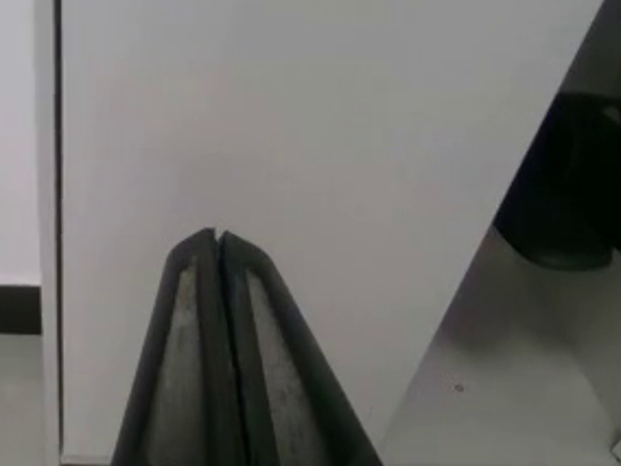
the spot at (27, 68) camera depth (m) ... 0.538
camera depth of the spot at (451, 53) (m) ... 0.326
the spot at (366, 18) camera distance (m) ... 0.306
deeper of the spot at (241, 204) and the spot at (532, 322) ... spot at (532, 322)
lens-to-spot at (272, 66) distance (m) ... 0.309
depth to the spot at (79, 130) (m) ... 0.303
